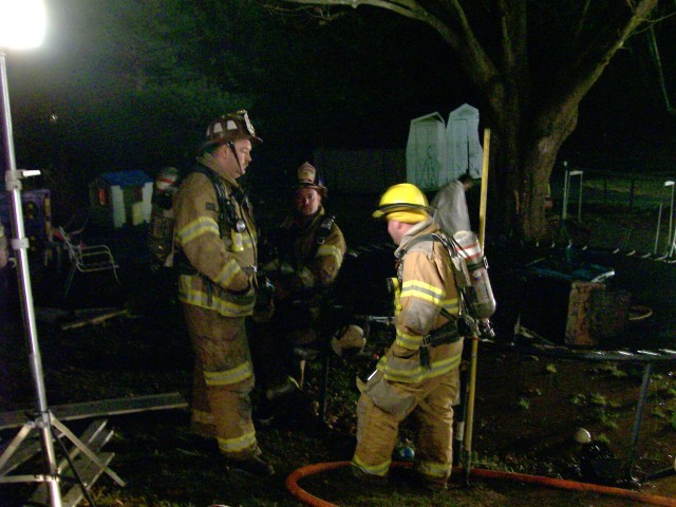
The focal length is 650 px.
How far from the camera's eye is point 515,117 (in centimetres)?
1246

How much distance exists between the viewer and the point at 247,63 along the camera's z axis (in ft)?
64.7

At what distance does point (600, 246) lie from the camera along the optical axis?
13.0 metres

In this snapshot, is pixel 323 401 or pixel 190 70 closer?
pixel 323 401

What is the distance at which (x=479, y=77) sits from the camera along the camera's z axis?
12266 mm

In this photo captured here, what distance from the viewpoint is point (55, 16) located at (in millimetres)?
14914

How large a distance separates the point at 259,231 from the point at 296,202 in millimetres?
418

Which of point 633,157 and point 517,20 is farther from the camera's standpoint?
point 633,157

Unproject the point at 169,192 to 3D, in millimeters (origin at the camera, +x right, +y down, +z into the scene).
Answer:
(-1097, -395, 4242)

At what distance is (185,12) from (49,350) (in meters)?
12.4

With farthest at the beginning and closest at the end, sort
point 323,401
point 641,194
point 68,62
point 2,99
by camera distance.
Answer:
point 641,194, point 68,62, point 323,401, point 2,99

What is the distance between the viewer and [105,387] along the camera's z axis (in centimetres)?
558

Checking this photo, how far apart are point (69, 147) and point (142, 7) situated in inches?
166

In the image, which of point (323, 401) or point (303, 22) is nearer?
point (323, 401)

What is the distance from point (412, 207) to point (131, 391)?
10.2ft

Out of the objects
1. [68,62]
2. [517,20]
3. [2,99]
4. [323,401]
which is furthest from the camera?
[68,62]

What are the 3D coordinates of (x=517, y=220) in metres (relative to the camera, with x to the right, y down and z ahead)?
(3.53, -0.66, 12.85)

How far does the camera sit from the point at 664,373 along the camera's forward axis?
22.3ft

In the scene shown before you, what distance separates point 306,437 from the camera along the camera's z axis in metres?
4.85

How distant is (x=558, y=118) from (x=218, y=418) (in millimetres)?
10161

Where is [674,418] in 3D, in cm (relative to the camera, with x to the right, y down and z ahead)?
(289, 142, 559)

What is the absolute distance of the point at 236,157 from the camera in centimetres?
425

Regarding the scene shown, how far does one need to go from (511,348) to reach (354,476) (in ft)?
4.57
